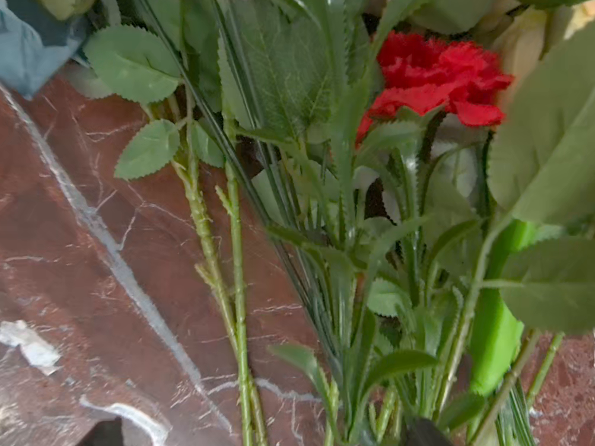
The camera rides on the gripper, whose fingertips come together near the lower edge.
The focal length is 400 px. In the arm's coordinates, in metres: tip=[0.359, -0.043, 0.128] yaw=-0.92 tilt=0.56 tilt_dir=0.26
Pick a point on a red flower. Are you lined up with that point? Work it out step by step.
Red flower: pixel (436, 74)
Spot straight below the gripper: (209, 328)
Offset right in the image ≈ 0.063 m
Offset up in the image ≈ 0.094 m
Image right, in the arm's axes = (cos(yaw), sin(yaw)) = (cos(-0.92), sin(-0.92)) = (0.606, -0.796)
Image up, in the arm's axes = (-sin(yaw), cos(yaw)) = (0.796, 0.606)
Move = offset right × image right + offset up × image up = 0.063 × (0.606, -0.796) + 0.094 × (0.796, 0.606) = (0.113, 0.007) m
Goal = tip + move = (0.359, -0.043) + (0.113, 0.007) = (0.472, -0.036) m
Distance to move = √(0.113² + 0.007²) = 0.113 m
Lined up (within 0.02 m)? 0.113 ≥ 0.02, so no
